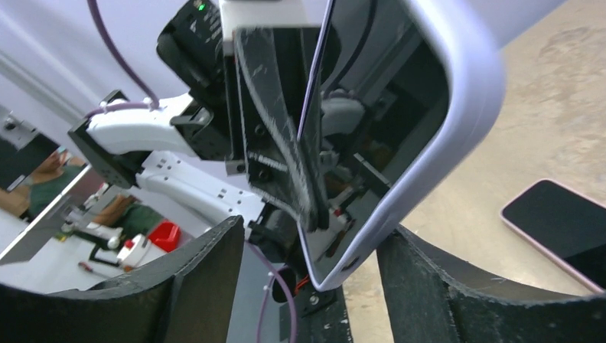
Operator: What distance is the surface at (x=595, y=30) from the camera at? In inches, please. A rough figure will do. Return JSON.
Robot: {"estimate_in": 20}
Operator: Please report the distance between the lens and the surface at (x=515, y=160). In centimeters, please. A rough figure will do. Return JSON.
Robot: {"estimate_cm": 45}
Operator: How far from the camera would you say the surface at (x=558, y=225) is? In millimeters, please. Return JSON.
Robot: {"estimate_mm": 347}
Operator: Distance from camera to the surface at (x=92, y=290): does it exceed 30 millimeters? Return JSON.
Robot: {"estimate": true}
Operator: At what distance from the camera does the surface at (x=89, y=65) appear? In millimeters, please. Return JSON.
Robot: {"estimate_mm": 758}
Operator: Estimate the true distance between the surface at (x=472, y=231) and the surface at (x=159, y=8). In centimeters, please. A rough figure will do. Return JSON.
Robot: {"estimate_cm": 69}
